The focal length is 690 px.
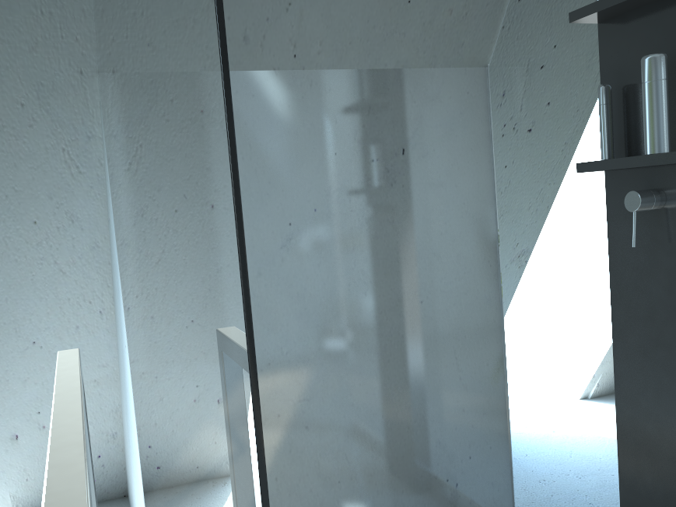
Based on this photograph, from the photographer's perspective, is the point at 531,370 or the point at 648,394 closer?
the point at 648,394

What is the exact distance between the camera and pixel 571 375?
5.52ft

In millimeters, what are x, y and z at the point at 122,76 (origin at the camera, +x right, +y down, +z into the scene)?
(-306, -251, 976)

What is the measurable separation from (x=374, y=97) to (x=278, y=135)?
275mm

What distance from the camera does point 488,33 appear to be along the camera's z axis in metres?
1.81

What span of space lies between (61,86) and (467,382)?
1265 millimetres

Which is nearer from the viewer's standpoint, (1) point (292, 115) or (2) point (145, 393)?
(2) point (145, 393)

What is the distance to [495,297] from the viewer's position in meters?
1.92

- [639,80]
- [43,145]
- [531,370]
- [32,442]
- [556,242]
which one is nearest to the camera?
[639,80]

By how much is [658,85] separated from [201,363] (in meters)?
1.02

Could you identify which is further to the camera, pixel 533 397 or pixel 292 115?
pixel 533 397

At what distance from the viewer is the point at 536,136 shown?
1.71 m

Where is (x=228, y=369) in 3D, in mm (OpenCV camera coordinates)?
(-76, 80, 473)

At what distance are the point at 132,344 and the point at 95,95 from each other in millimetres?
579

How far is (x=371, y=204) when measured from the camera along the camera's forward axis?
177 centimetres

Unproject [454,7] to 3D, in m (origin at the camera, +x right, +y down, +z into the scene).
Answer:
(0.29, -0.61, 1.73)

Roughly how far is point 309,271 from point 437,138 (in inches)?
19.6

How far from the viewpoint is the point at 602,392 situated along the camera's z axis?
5.21ft

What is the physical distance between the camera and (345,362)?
176cm

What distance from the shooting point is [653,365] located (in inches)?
53.5

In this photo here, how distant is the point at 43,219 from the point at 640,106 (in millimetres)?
1373

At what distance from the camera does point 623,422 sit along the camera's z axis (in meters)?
1.45

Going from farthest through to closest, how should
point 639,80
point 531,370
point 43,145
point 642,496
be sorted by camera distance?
point 531,370 > point 43,145 > point 642,496 > point 639,80
